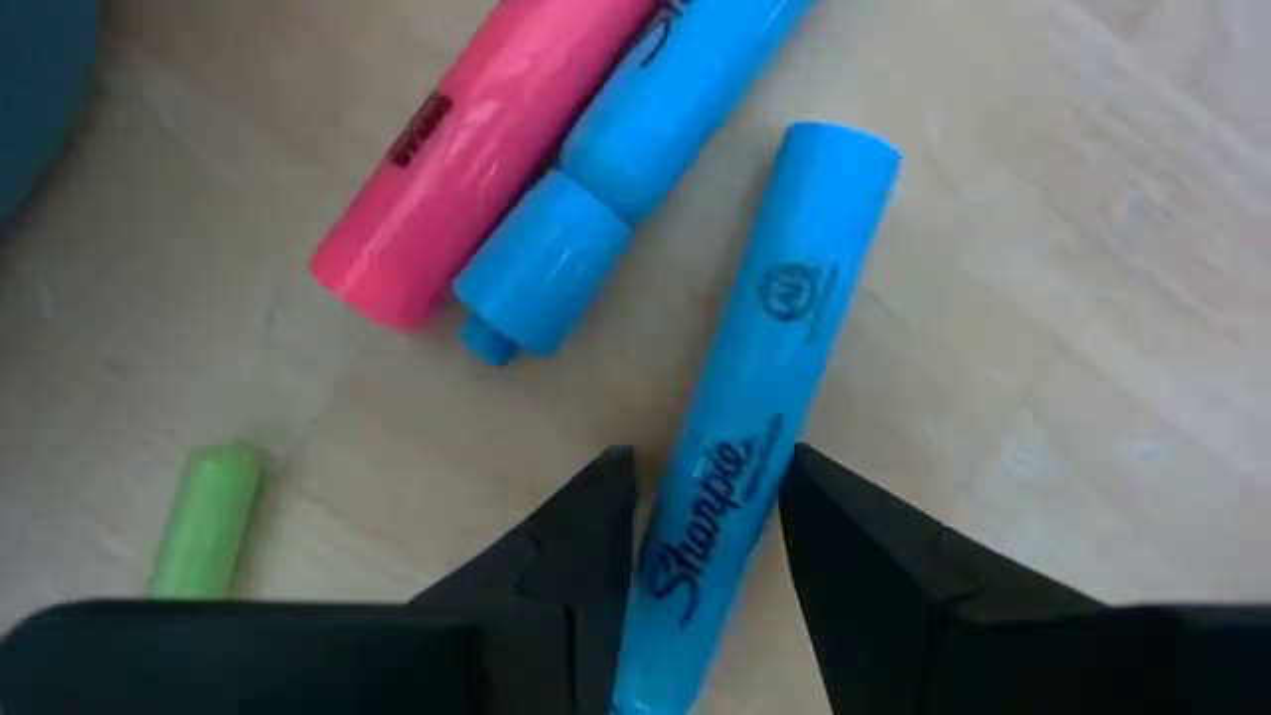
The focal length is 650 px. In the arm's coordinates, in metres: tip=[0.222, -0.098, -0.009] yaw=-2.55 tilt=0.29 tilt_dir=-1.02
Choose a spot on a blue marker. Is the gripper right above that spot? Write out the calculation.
Blue marker: pixel (765, 378)
Where the gripper would land: (700, 472)
Offset right in the image ≈ 0.007 m
Offset up in the image ≈ 0.017 m
Image right, in the arm's axes = (cos(yaw), sin(yaw)) = (cos(-2.55), sin(-2.55)) = (-0.830, -0.558)
Image up, in the arm's axes = (-sin(yaw), cos(yaw)) = (0.558, -0.830)
Move = offset right × image right + offset up × image up = 0.007 × (-0.830, -0.558) + 0.017 × (0.558, -0.830) = (0.004, -0.018) m
Goal = tip + move = (0.222, -0.098) + (0.004, -0.018) = (0.226, -0.116) m
Length of the move = √(0.004² + (-0.018)²) = 0.018 m
Lined up (within 0.02 m)? 0.018 < 0.02, so yes
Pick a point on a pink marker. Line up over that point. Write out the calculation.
Pink marker: pixel (487, 147)
Where the gripper would land: (700, 472)
Offset right in the image ≈ -0.033 m
Offset up in the image ≈ 0.050 m
Image right, in the arm's axes = (cos(yaw), sin(yaw)) = (cos(-2.55), sin(-2.55)) = (-0.830, -0.558)
Image up, in the arm's axes = (-sin(yaw), cos(yaw)) = (0.558, -0.830)
Move = offset right × image right + offset up × image up = -0.033 × (-0.830, -0.558) + 0.050 × (0.558, -0.830) = (0.055, -0.023) m
Goal = tip + move = (0.222, -0.098) + (0.055, -0.023) = (0.277, -0.121) m
Length of the move = √(0.055² + (-0.023)²) = 0.060 m
Lined up already (within 0.02 m)? 0.060 ≥ 0.02, so no
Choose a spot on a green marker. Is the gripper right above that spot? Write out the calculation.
Green marker: pixel (205, 521)
Where the gripper would land: (700, 472)
Offset right in the image ≈ -0.081 m
Offset up in the image ≈ -0.007 m
Image right, in the arm's axes = (cos(yaw), sin(yaw)) = (cos(-2.55), sin(-2.55)) = (-0.830, -0.558)
Image up, in the arm's axes = (-sin(yaw), cos(yaw)) = (0.558, -0.830)
Move = offset right × image right + offset up × image up = -0.081 × (-0.830, -0.558) + (-0.007) × (0.558, -0.830) = (0.063, 0.051) m
Goal = tip + move = (0.222, -0.098) + (0.063, 0.051) = (0.285, -0.047) m
Length of the move = √(0.063² + 0.051²) = 0.081 m
Lined up (within 0.02 m)? 0.081 ≥ 0.02, so no
